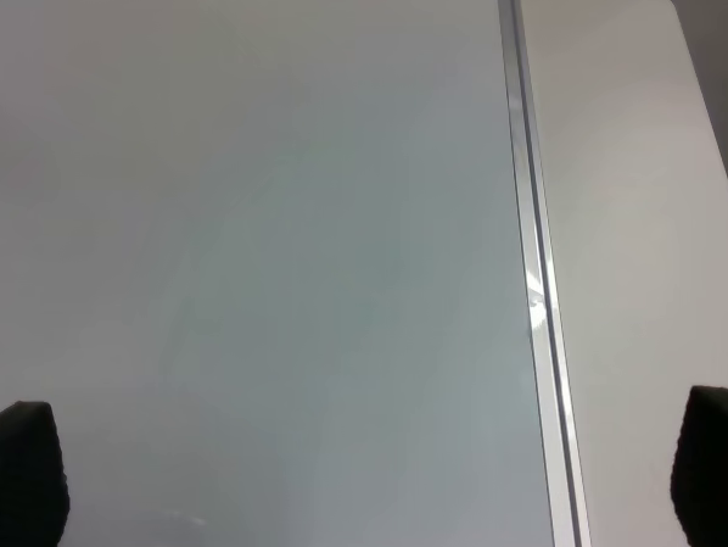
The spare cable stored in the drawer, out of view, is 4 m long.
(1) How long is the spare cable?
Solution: 4 m
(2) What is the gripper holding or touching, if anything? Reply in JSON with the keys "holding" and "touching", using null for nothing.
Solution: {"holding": null, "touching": null}
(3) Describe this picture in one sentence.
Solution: A smooth, pale grey surface fills most of the view, with a shiny metallic strip along its right side, a whitish panel beyond it, and dark gripper fingertips at the lower left and right edges.
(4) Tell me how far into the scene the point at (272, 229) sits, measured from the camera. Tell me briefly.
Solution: The camera is 45.3 cm from the point at (272, 229).
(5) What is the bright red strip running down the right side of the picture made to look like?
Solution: The strip isn't red; it is silvery and looks like shiny metal.
